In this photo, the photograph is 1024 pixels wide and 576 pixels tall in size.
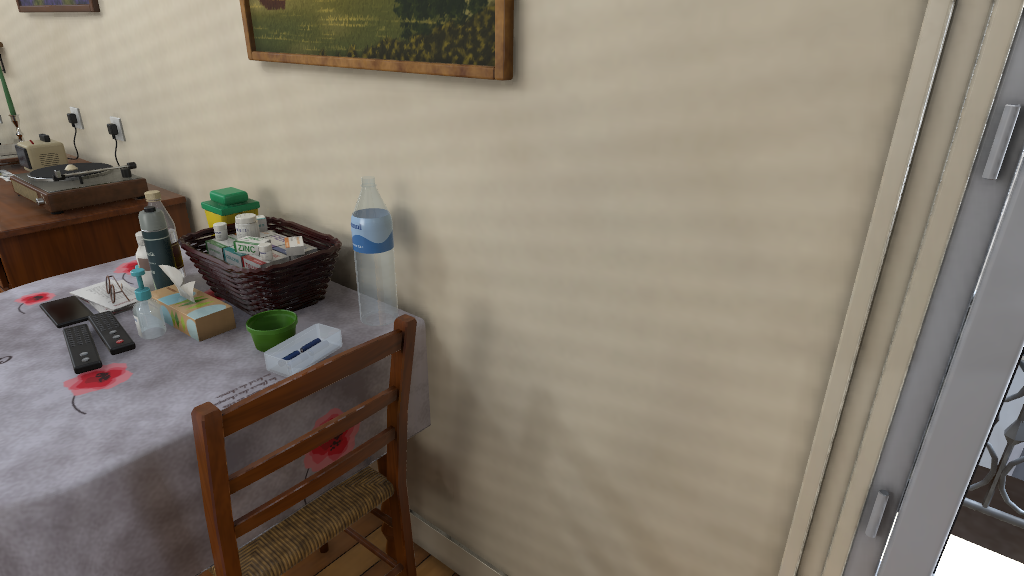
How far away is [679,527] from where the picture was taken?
1.139m

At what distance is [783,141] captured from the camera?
819mm

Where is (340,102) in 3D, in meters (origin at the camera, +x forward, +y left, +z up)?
(1.386, 0.395, 0.428)

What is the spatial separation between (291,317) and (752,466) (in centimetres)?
95.7

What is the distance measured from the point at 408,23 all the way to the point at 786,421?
980mm

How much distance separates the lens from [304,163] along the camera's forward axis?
1552mm

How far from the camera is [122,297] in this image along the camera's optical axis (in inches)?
57.25

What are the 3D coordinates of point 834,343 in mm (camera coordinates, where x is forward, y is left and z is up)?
(858, -460, -79)

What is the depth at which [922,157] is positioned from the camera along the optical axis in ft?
2.357

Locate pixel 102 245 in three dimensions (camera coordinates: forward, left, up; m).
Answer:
(1.882, 1.282, 0.133)

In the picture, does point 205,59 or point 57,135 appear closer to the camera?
point 205,59

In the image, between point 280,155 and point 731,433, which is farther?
point 280,155

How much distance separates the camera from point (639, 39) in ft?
2.955

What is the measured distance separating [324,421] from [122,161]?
1731 millimetres

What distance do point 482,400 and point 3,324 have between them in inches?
42.87

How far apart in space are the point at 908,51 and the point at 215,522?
1183mm

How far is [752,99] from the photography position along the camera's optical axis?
32.56 inches

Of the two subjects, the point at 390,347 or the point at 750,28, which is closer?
the point at 750,28

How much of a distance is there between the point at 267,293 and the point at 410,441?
571mm

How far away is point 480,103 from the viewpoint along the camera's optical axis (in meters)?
1.128

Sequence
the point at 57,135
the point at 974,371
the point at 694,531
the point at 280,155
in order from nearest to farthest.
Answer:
the point at 974,371 → the point at 694,531 → the point at 280,155 → the point at 57,135

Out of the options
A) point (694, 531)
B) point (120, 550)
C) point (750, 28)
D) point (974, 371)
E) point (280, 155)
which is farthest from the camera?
point (280, 155)

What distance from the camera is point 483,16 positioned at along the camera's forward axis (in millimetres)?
1046
